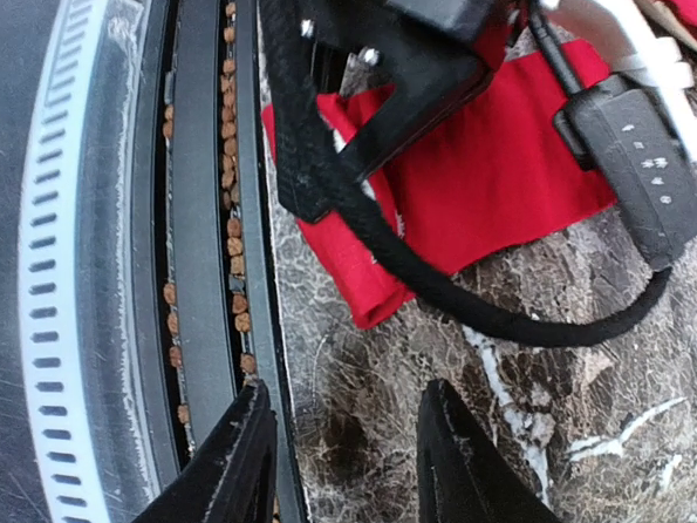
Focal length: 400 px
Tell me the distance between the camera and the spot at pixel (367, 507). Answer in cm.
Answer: 13 cm
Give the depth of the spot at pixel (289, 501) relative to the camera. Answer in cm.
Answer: 14 cm
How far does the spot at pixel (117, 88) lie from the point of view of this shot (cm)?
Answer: 16 cm
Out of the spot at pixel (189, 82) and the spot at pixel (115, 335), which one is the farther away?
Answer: the spot at pixel (189, 82)
